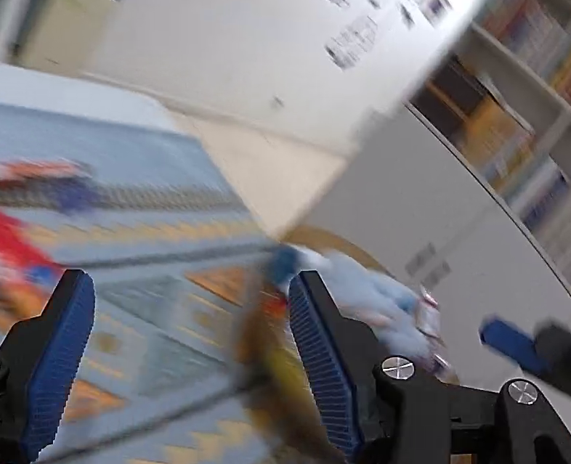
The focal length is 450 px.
(1) Work out how far the spot at pixel (17, 40) is from the long red wrapper at (17, 171).
Solution: 190 cm
(2) Work out how far the spot at pixel (546, 252) is from the spot at pixel (447, 166).
Solution: 48 cm
(3) Work out how far the spot at pixel (171, 278) is from the spot at pixel (272, 275).
Solution: 9 cm
(4) Work out how far the spot at pixel (390, 196) is from the spot at pixel (182, 64).
Solution: 142 cm
(5) Is the distance from the camera to the spot at pixel (447, 166) smaller than the distance from the camera to the long red wrapper at (17, 171)? Write 1 for yes and 0 for no.
Solution: 0
(6) Could you estimate how far the spot at pixel (546, 252) is from the camera?
Solution: 136 cm
(7) What's the depth to the spot at pixel (272, 275)?
Solution: 35 cm
(8) Looking at this photo, what's the depth of the spot at pixel (182, 64)?
Solution: 232 cm
